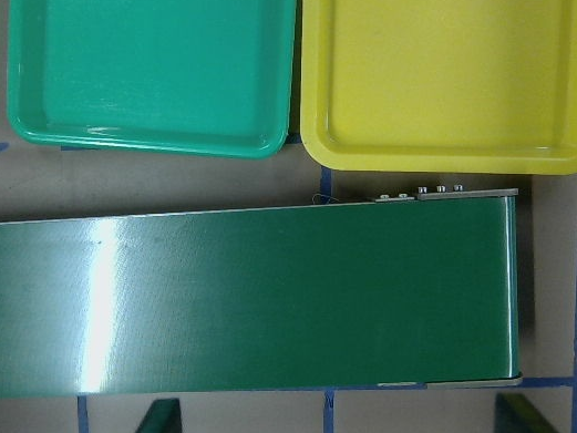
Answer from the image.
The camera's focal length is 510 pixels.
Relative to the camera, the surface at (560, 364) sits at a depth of 0.481 metres.
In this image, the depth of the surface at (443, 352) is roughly 0.414 metres.
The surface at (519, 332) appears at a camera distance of 0.480 metres.
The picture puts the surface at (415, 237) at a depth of 0.410 metres.
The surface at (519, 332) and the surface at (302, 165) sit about 0.260 metres from each other.
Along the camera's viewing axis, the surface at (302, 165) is 0.480 metres out.
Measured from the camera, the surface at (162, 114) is 0.482 metres away.
